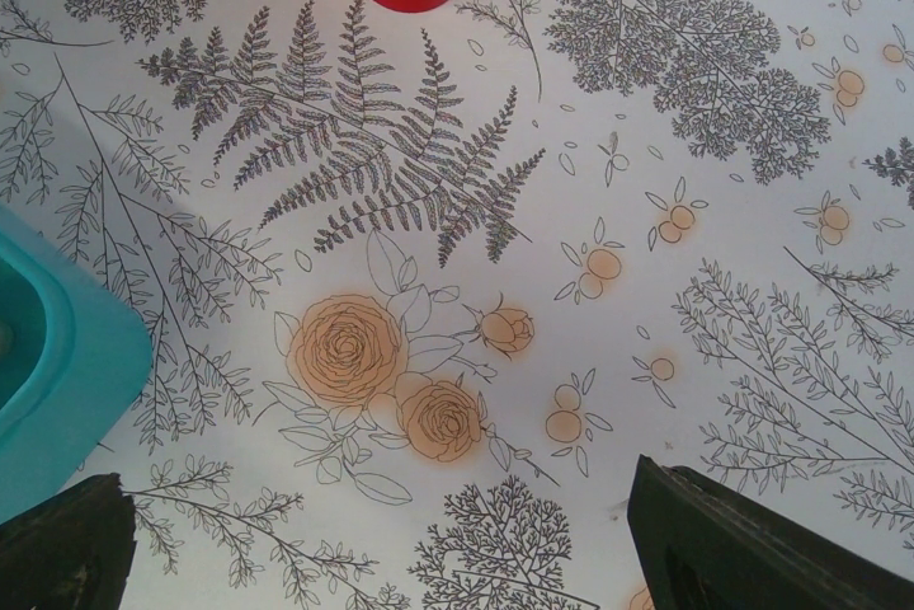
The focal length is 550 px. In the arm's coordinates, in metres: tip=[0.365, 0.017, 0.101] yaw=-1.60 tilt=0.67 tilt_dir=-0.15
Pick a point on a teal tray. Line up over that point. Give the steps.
Teal tray: pixel (22, 412)
Where the gripper would land: (371, 470)
Error right in the image ≈ -0.088 m
Error up in the image ≈ 0.016 m
Image right, in the arm's axes = (cos(yaw), sin(yaw)) = (cos(-1.60), sin(-1.60)) = (-0.029, -1.000)
Image up, in the arm's axes = (-sin(yaw), cos(yaw)) = (1.000, -0.029)
Move = error right × image right + error up × image up = -0.088 × (-0.029, -1.000) + 0.016 × (1.000, -0.029) = (0.019, 0.088) m
New position = tip + move = (0.365, 0.017) + (0.019, 0.088) = (0.384, 0.105) m
Length of the move = √(0.019² + 0.088²) = 0.090 m
Lined up before moving (within 0.02 m)? 0.090 ≥ 0.02, so no
